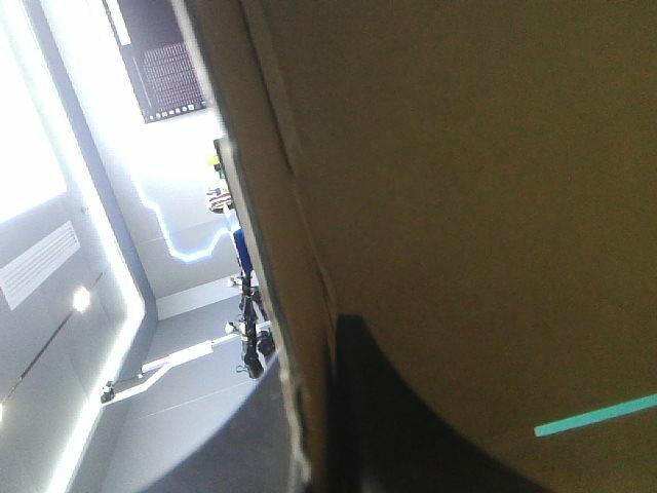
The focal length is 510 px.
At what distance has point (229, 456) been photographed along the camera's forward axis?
66 mm

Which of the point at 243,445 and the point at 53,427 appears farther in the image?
the point at 53,427

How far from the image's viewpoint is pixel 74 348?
126.81 inches

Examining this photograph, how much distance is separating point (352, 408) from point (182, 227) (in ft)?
13.50

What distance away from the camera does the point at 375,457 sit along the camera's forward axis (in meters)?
0.07

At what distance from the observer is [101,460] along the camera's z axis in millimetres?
3036

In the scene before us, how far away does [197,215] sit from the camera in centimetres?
404.4

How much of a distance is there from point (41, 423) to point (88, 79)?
2.20 m

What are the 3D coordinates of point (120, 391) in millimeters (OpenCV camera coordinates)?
(-1032, 865, 2594)

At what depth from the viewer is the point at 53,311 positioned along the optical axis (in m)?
3.12

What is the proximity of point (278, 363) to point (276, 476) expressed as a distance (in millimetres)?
31

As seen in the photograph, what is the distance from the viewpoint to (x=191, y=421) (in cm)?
325.1

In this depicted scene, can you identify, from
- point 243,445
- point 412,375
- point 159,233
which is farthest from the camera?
point 159,233

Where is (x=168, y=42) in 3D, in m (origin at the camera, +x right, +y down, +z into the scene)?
(-0.901, -1.037, 2.964)

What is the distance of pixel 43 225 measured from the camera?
3.21 metres

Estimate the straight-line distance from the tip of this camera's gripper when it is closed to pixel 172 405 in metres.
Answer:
3.62

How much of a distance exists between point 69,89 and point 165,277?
1569 mm

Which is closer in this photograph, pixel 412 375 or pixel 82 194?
pixel 412 375

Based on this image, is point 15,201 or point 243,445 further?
point 15,201

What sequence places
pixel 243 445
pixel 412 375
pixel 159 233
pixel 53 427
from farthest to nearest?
1. pixel 159 233
2. pixel 53 427
3. pixel 412 375
4. pixel 243 445

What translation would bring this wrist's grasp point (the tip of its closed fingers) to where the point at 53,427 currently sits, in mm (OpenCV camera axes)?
(-1527, 1135, 2775)

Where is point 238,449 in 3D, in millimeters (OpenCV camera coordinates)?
(-11, 30, 68)

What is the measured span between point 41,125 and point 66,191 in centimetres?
45.3

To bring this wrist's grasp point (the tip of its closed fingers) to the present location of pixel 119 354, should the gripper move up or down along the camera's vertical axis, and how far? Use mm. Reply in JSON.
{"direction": "down", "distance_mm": 916}

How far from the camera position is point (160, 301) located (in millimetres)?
4157

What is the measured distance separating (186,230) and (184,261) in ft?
0.88

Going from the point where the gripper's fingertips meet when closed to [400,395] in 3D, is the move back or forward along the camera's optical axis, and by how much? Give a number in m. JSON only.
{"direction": "back", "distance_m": 0.038}
